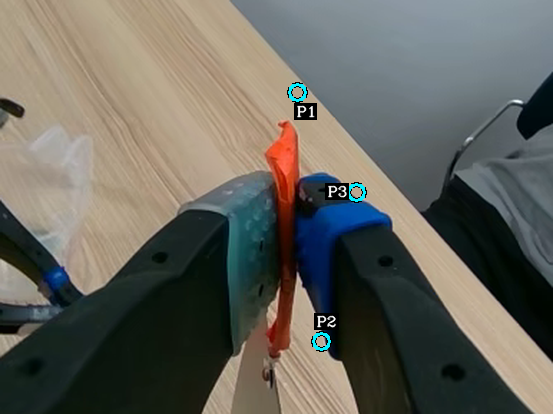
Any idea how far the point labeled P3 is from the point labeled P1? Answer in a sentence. The 3D distance between the point labeled P3 and the point labeled P1 comes to 6.0 inches.
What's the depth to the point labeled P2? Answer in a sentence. In camera coordinates, the point labeled P2 has a depth of 18.7 inches.
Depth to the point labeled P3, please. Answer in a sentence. From where the picture was taken, the point labeled P3 is about 23.1 inches away.
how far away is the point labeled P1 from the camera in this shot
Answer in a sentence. The point labeled P1 has a depth from the camera of 26.0 inches.
